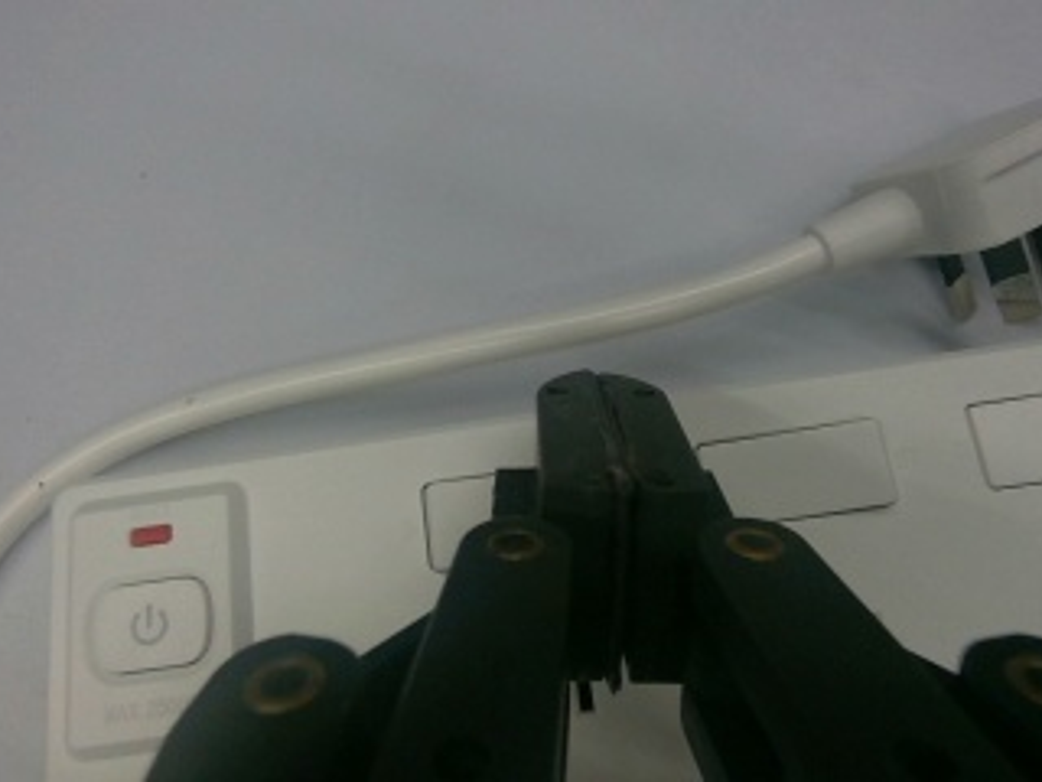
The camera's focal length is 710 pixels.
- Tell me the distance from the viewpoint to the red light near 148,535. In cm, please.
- It's 11.1 centimetres away.
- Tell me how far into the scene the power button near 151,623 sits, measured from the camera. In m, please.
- Close to 0.108 metres.
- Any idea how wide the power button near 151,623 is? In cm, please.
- 1.3 centimetres, roughly.
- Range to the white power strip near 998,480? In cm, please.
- About 10.8 centimetres from the camera.
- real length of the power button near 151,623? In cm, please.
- About 1.9 centimetres, I think.
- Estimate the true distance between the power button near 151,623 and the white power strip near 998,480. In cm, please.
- Looks like 13.2 centimetres.
